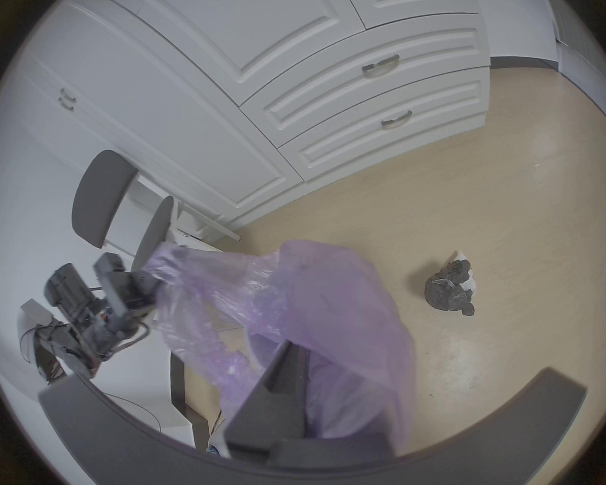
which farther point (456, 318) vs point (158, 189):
point (158, 189)
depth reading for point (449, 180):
422 millimetres
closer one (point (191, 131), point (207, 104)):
point (207, 104)
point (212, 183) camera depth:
642 millimetres
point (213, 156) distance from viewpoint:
534 millimetres
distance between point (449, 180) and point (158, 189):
1067 millimetres
